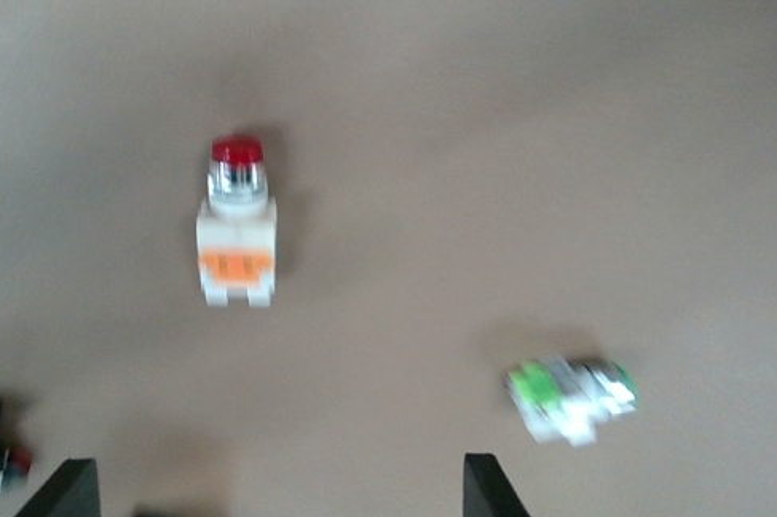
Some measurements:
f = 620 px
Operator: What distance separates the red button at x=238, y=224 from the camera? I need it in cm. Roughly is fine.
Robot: ~29 cm
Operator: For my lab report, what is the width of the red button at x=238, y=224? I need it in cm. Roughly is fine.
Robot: ~4 cm
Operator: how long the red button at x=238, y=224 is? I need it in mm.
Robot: ~80 mm
